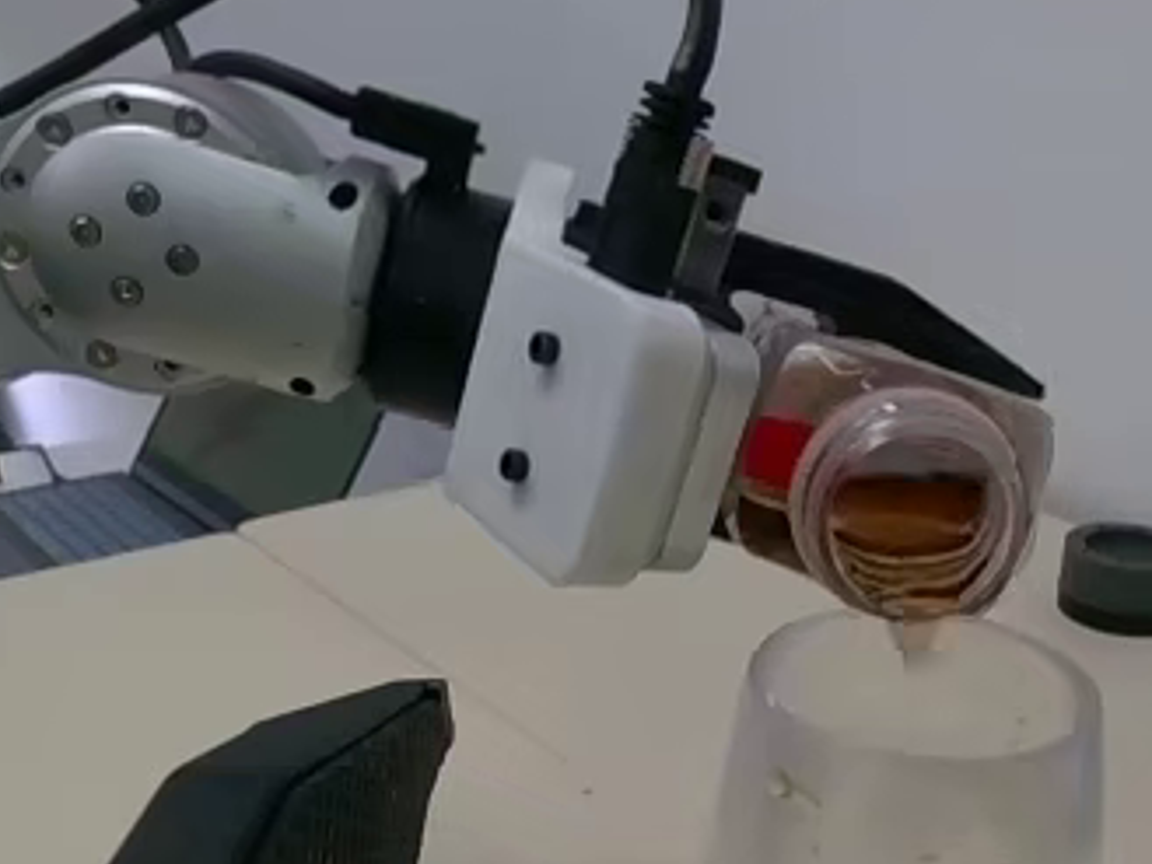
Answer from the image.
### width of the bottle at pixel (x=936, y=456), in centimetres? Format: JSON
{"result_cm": 5.2}

